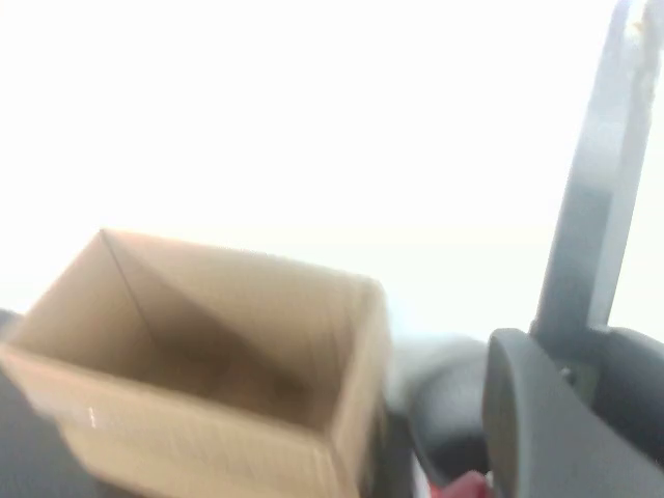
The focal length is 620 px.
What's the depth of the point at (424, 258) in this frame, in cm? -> 39.9 centimeters
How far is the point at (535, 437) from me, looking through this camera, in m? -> 0.080 meters
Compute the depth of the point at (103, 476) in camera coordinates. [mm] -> 432 millimeters
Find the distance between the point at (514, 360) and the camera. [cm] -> 10.5 centimeters
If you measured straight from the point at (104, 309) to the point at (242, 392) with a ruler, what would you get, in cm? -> 12.3 centimeters
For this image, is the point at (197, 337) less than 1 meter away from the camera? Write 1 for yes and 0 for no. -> 1
